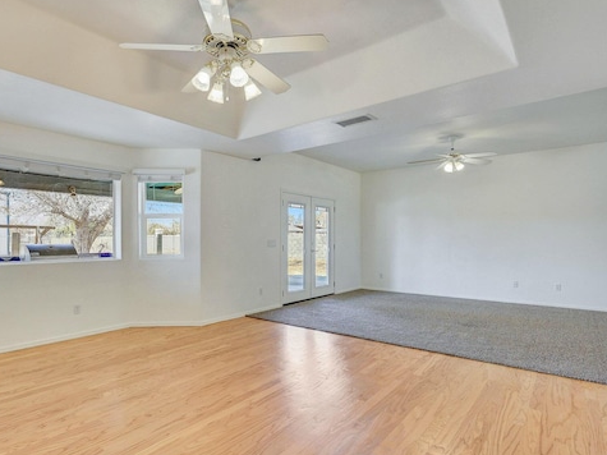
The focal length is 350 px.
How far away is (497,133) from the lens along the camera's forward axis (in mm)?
5302

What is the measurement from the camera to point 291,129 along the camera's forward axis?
12.7 feet

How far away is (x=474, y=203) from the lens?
703 centimetres

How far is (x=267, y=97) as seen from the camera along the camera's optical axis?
3.89 m

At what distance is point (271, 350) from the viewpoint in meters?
3.67

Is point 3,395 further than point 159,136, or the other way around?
point 159,136

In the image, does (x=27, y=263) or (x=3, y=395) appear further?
(x=27, y=263)

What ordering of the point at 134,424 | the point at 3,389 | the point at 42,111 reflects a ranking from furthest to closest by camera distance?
1. the point at 42,111
2. the point at 3,389
3. the point at 134,424

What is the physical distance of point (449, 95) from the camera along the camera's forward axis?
3.10m

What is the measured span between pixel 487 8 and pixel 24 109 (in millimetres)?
3761

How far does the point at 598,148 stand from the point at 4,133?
822 centimetres

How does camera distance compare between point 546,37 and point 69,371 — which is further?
point 69,371

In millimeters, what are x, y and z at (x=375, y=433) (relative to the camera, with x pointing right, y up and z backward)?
(432, -1279, -2144)

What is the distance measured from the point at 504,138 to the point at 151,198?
5.25 m

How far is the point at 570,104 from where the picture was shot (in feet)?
13.9

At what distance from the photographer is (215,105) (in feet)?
12.7

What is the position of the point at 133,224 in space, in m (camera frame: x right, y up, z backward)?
(-2.30, 0.04, -4.50)

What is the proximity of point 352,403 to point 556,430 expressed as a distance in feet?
4.11

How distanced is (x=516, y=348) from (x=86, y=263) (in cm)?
503

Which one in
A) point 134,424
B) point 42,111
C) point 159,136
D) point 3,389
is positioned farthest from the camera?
point 159,136

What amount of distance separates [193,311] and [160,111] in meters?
2.61

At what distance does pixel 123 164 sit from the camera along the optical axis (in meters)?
4.44

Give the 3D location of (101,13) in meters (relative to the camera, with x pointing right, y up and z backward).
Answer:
(-1.48, 1.55, -2.48)
